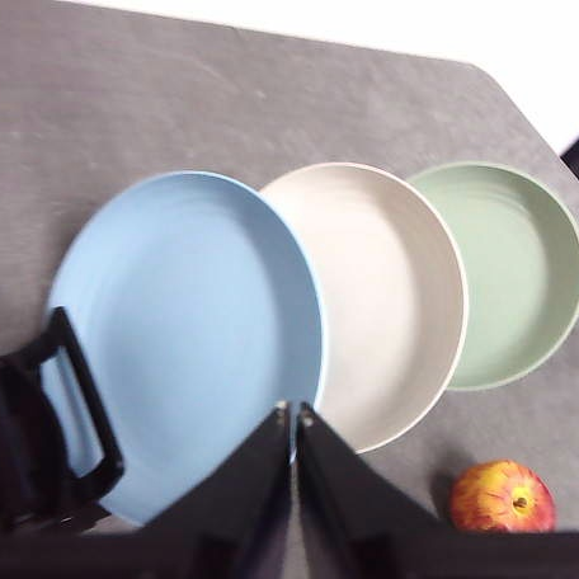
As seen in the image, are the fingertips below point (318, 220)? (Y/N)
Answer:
Y
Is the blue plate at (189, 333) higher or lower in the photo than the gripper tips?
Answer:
higher
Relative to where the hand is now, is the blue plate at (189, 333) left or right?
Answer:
left
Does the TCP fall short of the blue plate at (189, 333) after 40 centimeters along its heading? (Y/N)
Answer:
N
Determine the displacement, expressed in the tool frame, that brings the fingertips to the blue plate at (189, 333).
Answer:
6.3 centimeters left, 6.7 centimeters down and 20.7 centimeters forward
